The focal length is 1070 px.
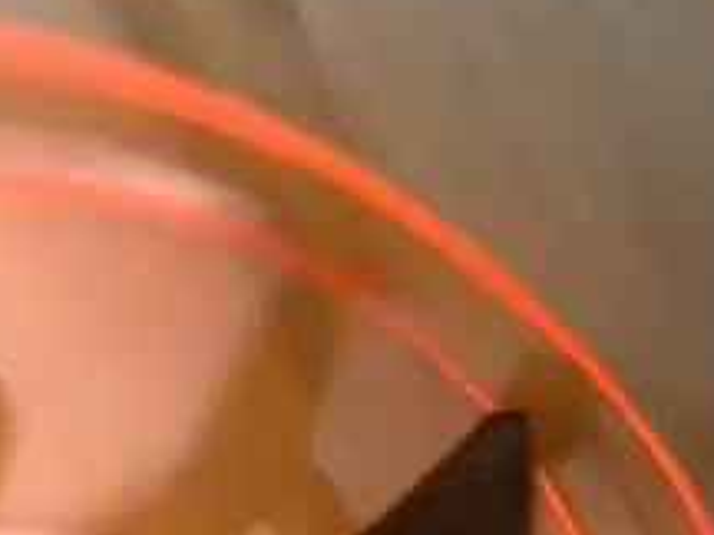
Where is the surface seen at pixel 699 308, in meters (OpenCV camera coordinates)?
(0.033, 0.004, 0.099)

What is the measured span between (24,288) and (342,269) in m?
0.03

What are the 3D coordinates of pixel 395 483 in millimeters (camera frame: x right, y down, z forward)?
(4, 21, 107)

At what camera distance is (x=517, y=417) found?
3.89 inches

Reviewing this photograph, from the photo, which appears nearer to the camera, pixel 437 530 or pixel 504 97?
pixel 437 530

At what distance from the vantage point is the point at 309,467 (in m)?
0.11

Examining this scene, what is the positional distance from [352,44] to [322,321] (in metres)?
0.03

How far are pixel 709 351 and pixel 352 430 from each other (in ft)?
0.12

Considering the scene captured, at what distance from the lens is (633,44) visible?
0.09m

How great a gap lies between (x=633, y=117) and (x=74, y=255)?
5.4cm

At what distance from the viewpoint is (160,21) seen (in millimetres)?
101

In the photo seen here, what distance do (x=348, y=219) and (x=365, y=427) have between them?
0.81 inches

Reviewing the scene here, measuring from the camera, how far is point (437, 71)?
97mm

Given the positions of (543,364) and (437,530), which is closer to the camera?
(437,530)

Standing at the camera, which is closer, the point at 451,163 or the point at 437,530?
the point at 437,530

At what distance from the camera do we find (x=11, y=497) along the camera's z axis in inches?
4.52

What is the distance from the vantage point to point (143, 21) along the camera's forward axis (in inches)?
3.99

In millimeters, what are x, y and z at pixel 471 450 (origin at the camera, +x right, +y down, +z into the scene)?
(10, 15, 90)

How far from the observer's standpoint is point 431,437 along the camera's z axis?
0.10m

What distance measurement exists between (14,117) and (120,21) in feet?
0.05

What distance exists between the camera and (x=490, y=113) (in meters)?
0.10
